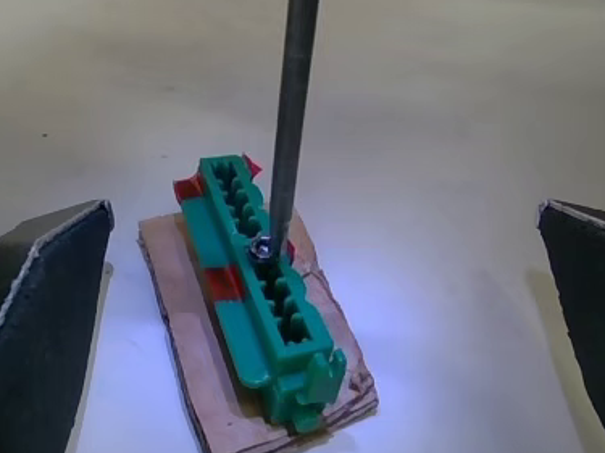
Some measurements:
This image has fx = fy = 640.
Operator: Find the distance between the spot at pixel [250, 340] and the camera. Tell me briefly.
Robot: The spot at pixel [250, 340] is at a depth of 9.4 cm.
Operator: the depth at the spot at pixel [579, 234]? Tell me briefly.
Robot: The range from the camera to the spot at pixel [579, 234] is 9.2 cm.
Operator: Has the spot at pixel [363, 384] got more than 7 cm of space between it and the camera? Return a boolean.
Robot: true
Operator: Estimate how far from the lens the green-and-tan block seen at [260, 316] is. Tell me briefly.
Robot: The green-and-tan block seen at [260, 316] has a depth from the camera of 9.2 cm.
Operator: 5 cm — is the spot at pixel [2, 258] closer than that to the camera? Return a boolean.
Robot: false
